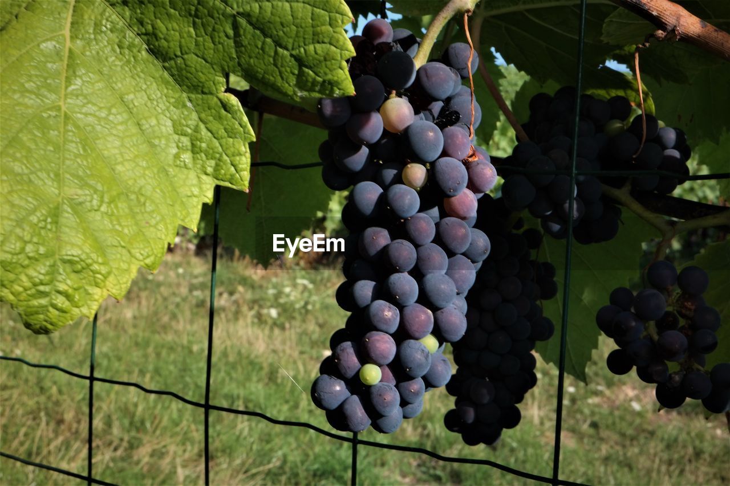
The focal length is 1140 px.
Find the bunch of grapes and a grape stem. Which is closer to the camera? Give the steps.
Bunch of grapes: at (399, 226), depth ≈ 52.8 cm
Grape stem: at (490, 81), depth ≈ 62.1 cm
Comparison: 52.8 < 62.1
Closer: bunch of grapes
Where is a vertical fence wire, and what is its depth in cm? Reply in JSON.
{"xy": [210, 325], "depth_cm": 64.0}
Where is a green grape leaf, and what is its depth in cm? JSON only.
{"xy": [589, 289], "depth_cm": 66.5}
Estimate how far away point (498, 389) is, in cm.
59.7
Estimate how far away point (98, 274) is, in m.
0.51
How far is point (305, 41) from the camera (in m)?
0.50
